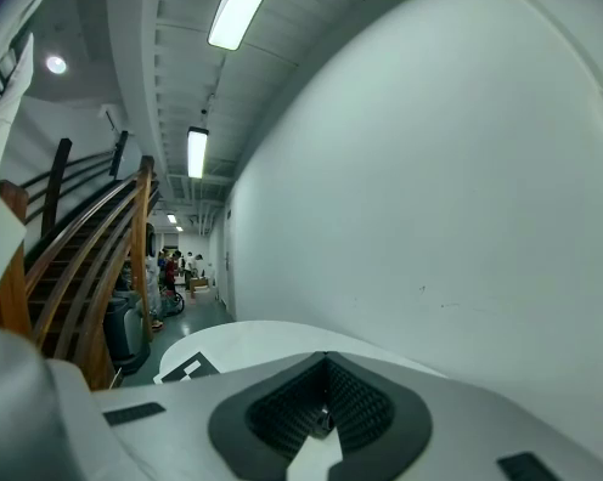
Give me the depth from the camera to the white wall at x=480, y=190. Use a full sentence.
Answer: In this image, the depth of the white wall at x=480, y=190 is roughly 294 mm.
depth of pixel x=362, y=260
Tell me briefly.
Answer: The camera is separated from pixel x=362, y=260 by 599 mm.
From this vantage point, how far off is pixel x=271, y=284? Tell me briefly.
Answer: The scene depth at pixel x=271, y=284 is 1310 mm.
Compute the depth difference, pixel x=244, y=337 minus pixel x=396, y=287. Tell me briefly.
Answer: The range offset of pixel x=244, y=337 beyond pixel x=396, y=287 is 181 mm.
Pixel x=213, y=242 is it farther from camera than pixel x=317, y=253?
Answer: Yes.
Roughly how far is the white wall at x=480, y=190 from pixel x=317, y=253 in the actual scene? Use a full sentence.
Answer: The actual distance between the white wall at x=480, y=190 and pixel x=317, y=253 is close to 654 mm.
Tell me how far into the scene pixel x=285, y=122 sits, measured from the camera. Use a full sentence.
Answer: The distance from the camera to pixel x=285, y=122 comes out to 1302 mm.
